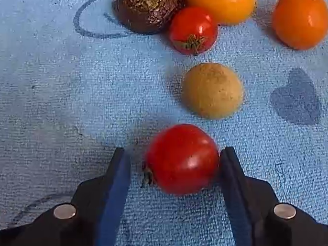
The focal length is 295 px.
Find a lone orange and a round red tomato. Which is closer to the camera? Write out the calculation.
Lone orange: pixel (301, 17), depth ≈ 15.7 cm
Round red tomato: pixel (182, 165), depth ≈ 10.6 cm
Compare the depths: 10.6 < 15.7
Answer: round red tomato
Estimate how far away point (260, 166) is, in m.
0.13
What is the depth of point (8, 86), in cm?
14.6
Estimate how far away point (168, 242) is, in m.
0.11
